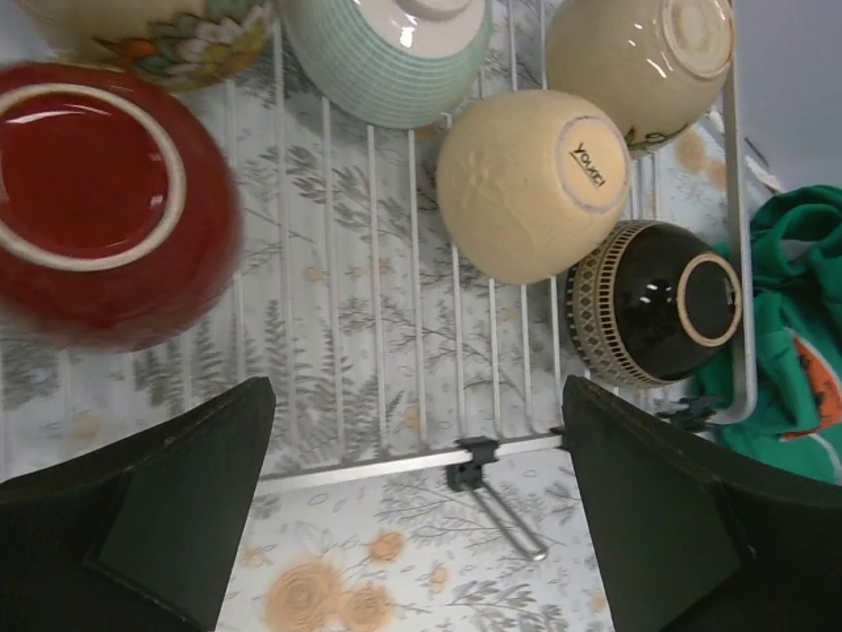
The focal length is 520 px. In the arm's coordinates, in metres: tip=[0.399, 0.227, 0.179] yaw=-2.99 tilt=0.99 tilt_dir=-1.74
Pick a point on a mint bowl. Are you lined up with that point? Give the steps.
Mint bowl: at (388, 52)
Going straight down, the gripper lands at: (297, 366)
Offset right in the picture ≈ 0.020 m
Offset up in the picture ≈ 0.146 m
Picture right, in the arm's axes = (cos(yaw), sin(yaw)) = (cos(-2.99), sin(-2.99)) = (-0.989, -0.151)
Picture up, in the arm's axes = (-sin(yaw), cos(yaw)) = (0.151, -0.989)
Move = offset right * picture right + offset up * picture up = 0.020 * (-0.989, -0.151) + 0.146 * (0.151, -0.989) = (0.002, -0.147) m
New position = tip + move = (0.399, 0.227) + (0.002, -0.147) = (0.401, 0.080) m
Distance to move = sqrt(0.002^2 + (-0.147)^2) = 0.147 m
Lined up (within 0.02 m)? 0.147 >= 0.02, so no
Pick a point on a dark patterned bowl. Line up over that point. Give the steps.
Dark patterned bowl: at (651, 300)
Going straight down, the gripper lands at: (297, 366)
Offset right in the picture ≈ 0.174 m
Offset up in the picture ≈ 0.038 m
Picture right, in the arm's axes = (cos(yaw), sin(yaw)) = (cos(-2.99), sin(-2.99)) = (-0.989, -0.151)
Picture up, in the arm's axes = (-sin(yaw), cos(yaw)) = (0.151, -0.989)
Move = offset right * picture right + offset up * picture up = 0.174 * (-0.989, -0.151) + 0.038 * (0.151, -0.989) = (-0.166, -0.064) m
New position = tip + move = (0.399, 0.227) + (-0.166, -0.064) = (0.233, 0.163) m
Distance to move = sqrt((-0.166)^2 + (-0.064)^2) = 0.178 m
Lined up before moving (within 0.02 m)? 0.178 >= 0.02, so no
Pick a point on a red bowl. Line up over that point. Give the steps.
Red bowl: at (99, 199)
Going straight down, the gripper lands at: (297, 366)
Offset right in the picture ≈ -0.088 m
Offset up in the picture ≈ 0.059 m
Picture right, in the arm's axes = (cos(yaw), sin(yaw)) = (cos(-2.99), sin(-2.99)) = (-0.989, -0.151)
Picture up, in the arm's axes = (-sin(yaw), cos(yaw)) = (0.151, -0.989)
Move = offset right * picture right + offset up * picture up = -0.088 * (-0.989, -0.151) + 0.059 * (0.151, -0.989) = (0.096, -0.045) m
New position = tip + move = (0.399, 0.227) + (0.096, -0.045) = (0.495, 0.182) m
Distance to move = sqrt(0.096^2 + (-0.045)^2) = 0.106 m
Lined up before moving (within 0.02 m)? 0.106 >= 0.02, so no
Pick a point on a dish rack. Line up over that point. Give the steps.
Dish rack: at (395, 460)
Going straight down, the gripper lands at: (297, 366)
Offset right in the picture ≈ 0.035 m
Offset up in the picture ≈ -0.044 m
Picture right, in the arm's axes = (cos(yaw), sin(yaw)) = (cos(-2.99), sin(-2.99)) = (-0.989, -0.151)
Picture up, in the arm's axes = (-sin(yaw), cos(yaw)) = (0.151, -0.989)
Move = offset right * picture right + offset up * picture up = 0.035 * (-0.989, -0.151) + (-0.044) * (0.151, -0.989) = (-0.041, 0.038) m
New position = tip + move = (0.399, 0.227) + (-0.041, 0.038) = (0.358, 0.265) m
Distance to move = sqrt((-0.041)^2 + 0.038^2) = 0.056 m
Lined up before moving (within 0.02 m)? 0.056 >= 0.02, so no
